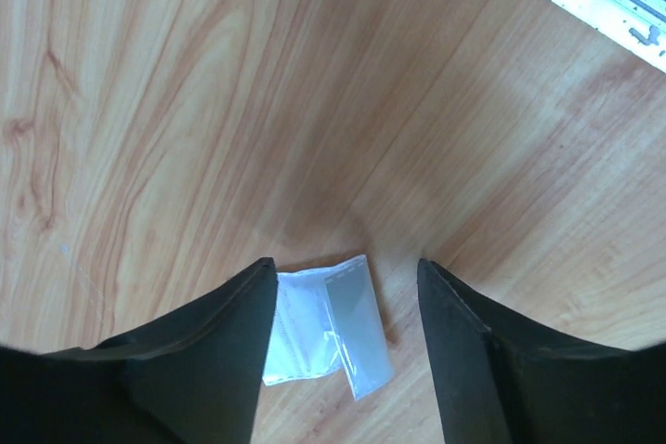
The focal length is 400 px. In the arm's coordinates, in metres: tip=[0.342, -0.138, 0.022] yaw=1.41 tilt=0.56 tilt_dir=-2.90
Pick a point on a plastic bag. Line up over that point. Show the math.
Plastic bag: at (328, 325)
Going straight down, the gripper lands at: (337, 264)
Offset right in the picture ~ -0.002 m
Offset up in the picture ~ -0.024 m
Picture right, in the arm's axes = (cos(yaw), sin(yaw)) = (cos(1.41), sin(1.41)) = (0.160, 0.987)
Picture up, in the arm's axes = (-sin(yaw), cos(yaw)) = (-0.987, 0.160)
Move = offset right * picture right + offset up * picture up = -0.002 * (0.160, 0.987) + (-0.024) * (-0.987, 0.160) = (0.023, -0.006) m
New position = tip + move = (0.342, -0.138) + (0.023, -0.006) = (0.365, -0.144) m
Length of the move = sqrt(0.023**2 + (-0.006)**2) = 0.024 m
Lined up already (within 0.02 m)? 0.024 >= 0.02, so no
